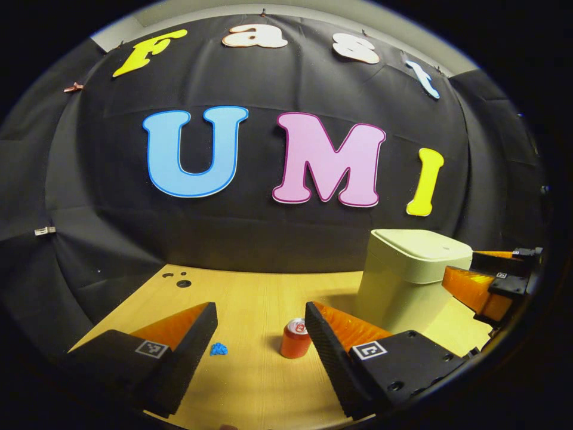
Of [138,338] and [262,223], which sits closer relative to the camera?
[138,338]

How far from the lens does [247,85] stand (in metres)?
0.467

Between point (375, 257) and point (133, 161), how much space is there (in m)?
0.757

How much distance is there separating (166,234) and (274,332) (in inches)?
19.64

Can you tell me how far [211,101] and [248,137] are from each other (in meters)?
0.190

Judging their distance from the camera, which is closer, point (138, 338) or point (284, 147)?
point (138, 338)

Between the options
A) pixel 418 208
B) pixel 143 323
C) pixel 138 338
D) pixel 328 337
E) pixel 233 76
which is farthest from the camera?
pixel 418 208

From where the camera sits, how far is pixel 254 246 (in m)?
0.626

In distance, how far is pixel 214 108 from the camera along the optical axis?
471 mm

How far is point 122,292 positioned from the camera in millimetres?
494

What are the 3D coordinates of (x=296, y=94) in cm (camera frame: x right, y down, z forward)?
(4.7, -43.2, 49.1)

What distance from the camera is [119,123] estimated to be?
1.338ft

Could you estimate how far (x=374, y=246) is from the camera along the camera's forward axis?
0.366m

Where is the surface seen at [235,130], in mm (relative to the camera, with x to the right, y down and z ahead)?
(-143, -287, 501)

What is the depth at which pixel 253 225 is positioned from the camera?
0.593 metres

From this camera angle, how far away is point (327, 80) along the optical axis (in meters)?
0.485

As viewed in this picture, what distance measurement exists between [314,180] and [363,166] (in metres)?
0.178

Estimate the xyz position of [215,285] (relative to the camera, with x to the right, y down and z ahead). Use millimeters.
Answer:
(-229, 266, 563)

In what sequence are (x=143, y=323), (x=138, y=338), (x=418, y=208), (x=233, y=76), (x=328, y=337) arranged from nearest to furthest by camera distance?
(x=138, y=338) → (x=328, y=337) → (x=143, y=323) → (x=233, y=76) → (x=418, y=208)

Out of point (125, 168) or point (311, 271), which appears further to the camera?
point (311, 271)

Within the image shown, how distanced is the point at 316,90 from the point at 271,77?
0.502ft

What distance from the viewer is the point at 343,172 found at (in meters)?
0.571

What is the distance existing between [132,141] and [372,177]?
816 mm
